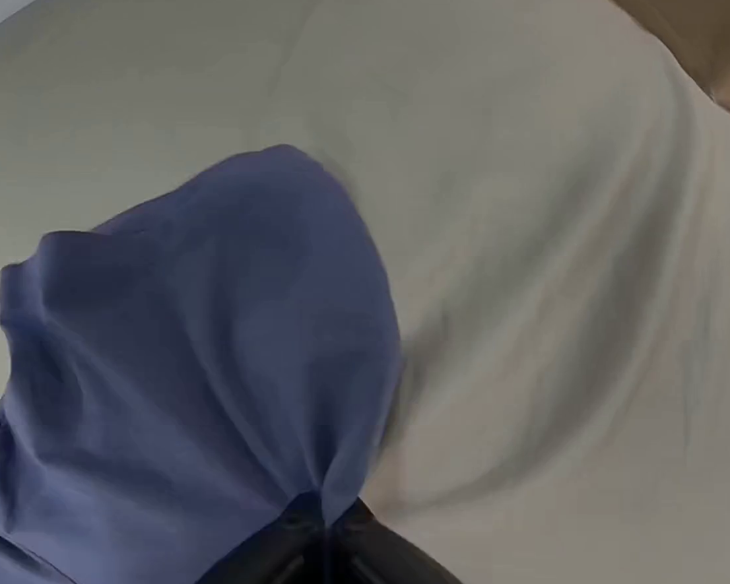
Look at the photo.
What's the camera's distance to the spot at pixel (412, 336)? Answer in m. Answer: Looks like 0.125 meters.
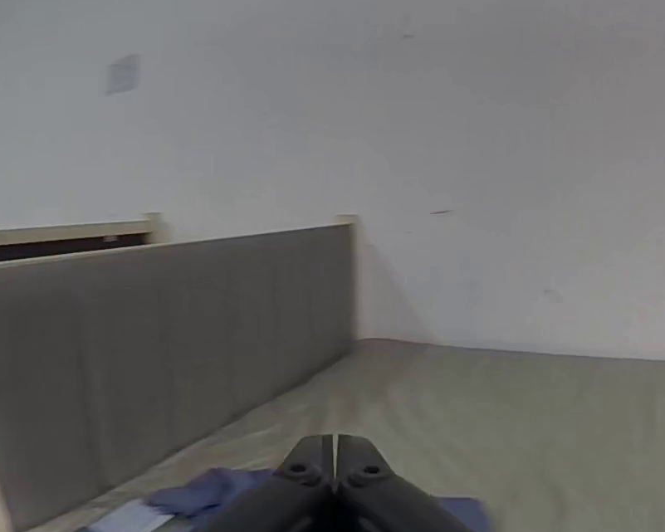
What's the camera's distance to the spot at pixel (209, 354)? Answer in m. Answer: Looks like 0.826 meters.
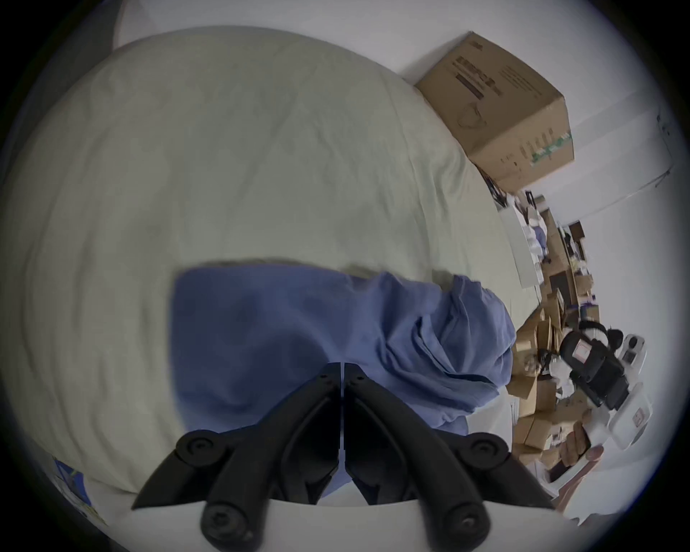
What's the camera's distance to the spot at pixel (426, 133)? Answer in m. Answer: Looks like 0.415 meters.
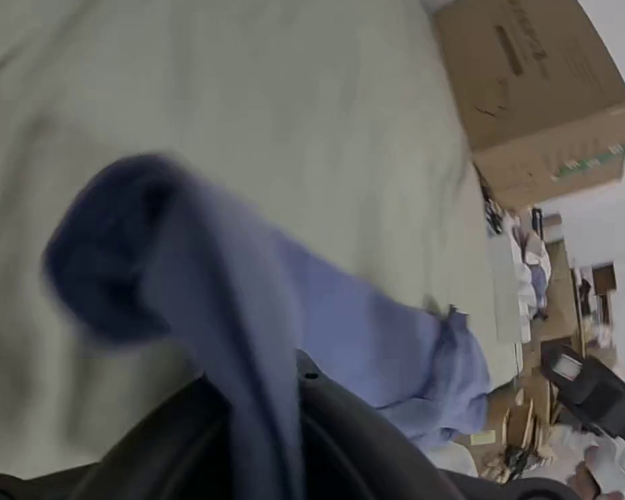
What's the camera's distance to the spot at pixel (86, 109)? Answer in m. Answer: Looks like 0.165 meters.
